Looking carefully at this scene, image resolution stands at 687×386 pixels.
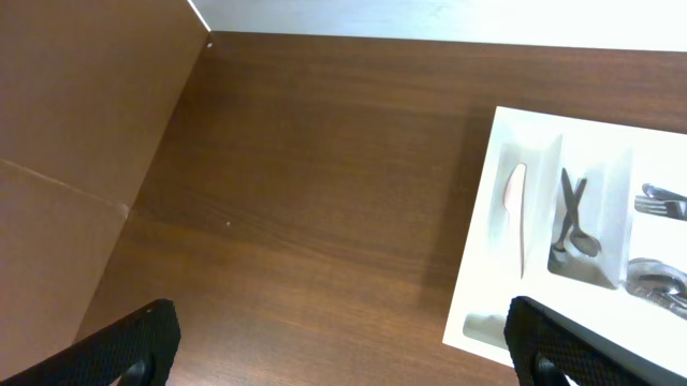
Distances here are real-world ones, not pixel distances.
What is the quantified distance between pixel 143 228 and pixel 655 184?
31.27 inches

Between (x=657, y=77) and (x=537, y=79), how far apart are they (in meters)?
0.17

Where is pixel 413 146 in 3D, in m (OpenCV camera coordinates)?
(0.110, -0.077, 0.562)

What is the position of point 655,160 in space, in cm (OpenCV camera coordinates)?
(41.1, -4.5, 45.7)

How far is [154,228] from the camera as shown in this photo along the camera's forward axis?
0.61m

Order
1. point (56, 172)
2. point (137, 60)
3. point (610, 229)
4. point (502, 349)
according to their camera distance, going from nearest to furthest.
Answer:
1. point (502, 349)
2. point (610, 229)
3. point (56, 172)
4. point (137, 60)

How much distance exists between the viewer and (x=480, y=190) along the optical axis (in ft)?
1.56

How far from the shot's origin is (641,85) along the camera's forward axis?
52.0cm

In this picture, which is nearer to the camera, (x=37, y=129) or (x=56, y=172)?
(x=37, y=129)

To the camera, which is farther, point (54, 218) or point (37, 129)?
point (54, 218)

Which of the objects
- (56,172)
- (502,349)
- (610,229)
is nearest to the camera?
(502,349)

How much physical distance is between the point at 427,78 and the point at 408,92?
0.137ft

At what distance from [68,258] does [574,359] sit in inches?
26.36

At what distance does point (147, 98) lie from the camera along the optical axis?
0.63 meters

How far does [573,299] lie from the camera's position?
0.42 m

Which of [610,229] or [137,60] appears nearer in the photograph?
[610,229]

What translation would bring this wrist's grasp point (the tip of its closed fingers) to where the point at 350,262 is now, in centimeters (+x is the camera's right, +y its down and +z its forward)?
(0.8, 6.7, 42.3)

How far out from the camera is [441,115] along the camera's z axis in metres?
0.57

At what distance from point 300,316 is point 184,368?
0.631ft

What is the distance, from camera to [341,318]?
1.616 feet

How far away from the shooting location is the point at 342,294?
50.4cm

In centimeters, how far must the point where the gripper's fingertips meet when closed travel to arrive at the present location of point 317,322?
43.1

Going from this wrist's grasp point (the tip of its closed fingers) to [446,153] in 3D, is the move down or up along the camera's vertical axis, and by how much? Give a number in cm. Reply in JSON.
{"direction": "up", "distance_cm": 9.7}

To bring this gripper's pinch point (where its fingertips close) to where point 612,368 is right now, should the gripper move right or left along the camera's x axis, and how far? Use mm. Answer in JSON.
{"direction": "right", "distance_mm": 47}

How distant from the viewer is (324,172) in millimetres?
579

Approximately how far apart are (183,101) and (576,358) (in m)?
0.77

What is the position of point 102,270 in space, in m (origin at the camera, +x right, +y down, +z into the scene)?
(-0.419, 0.132, 0.595)
